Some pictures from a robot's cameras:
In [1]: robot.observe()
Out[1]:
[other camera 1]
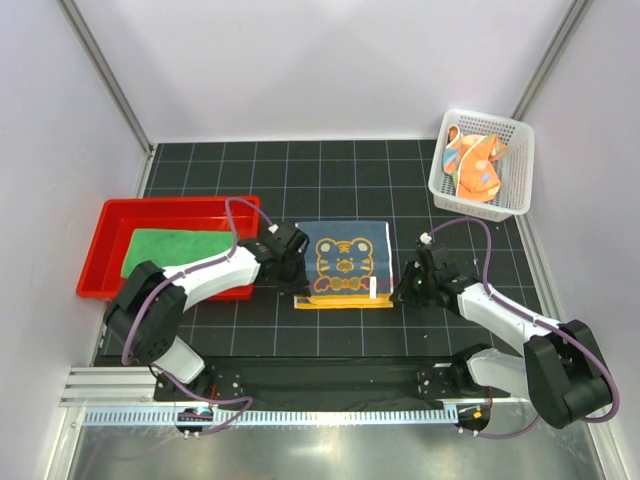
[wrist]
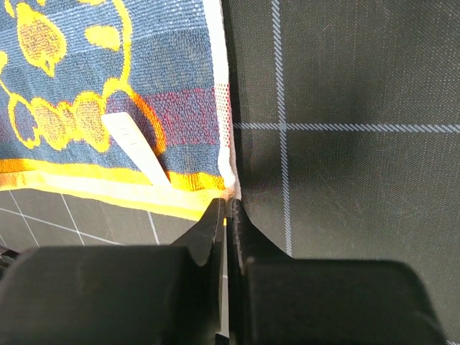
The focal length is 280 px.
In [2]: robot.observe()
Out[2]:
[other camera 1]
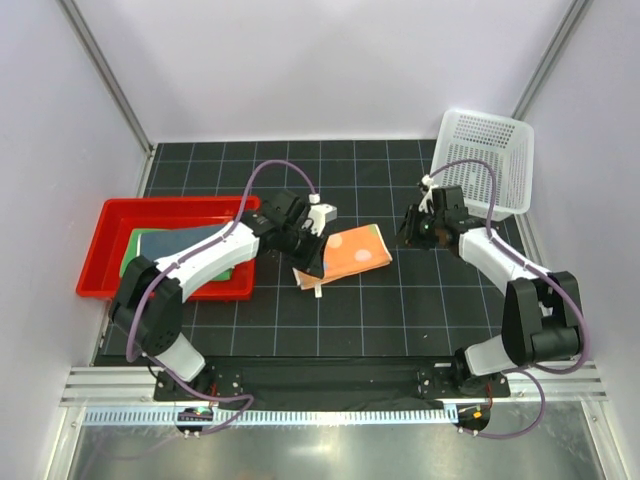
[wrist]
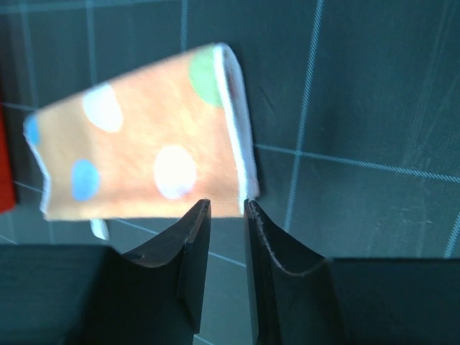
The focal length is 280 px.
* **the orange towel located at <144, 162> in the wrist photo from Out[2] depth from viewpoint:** 0.25 m.
